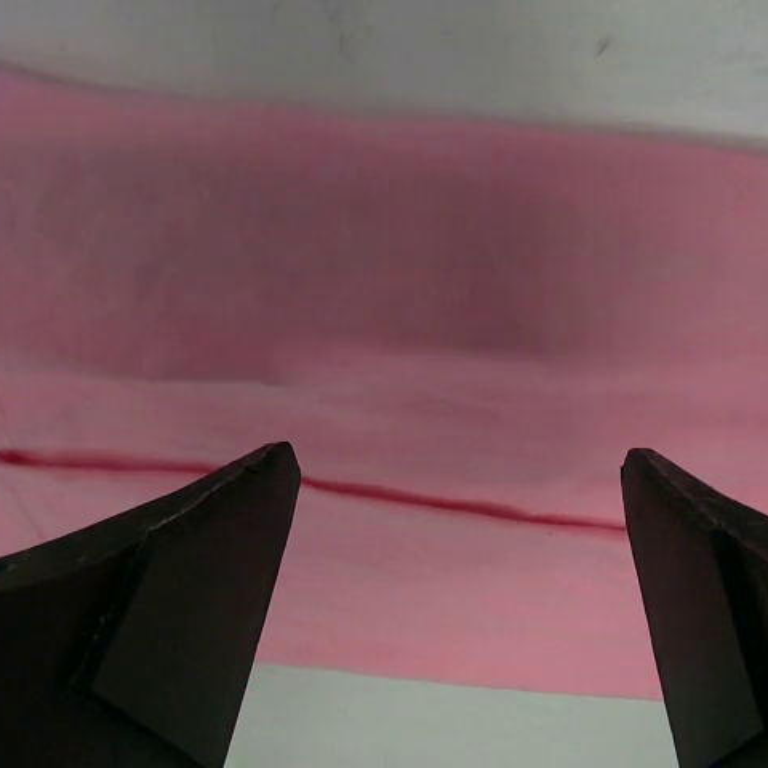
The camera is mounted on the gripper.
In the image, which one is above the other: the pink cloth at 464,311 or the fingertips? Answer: the pink cloth at 464,311
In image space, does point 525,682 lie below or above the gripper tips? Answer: below
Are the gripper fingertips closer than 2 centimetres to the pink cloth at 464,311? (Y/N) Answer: N
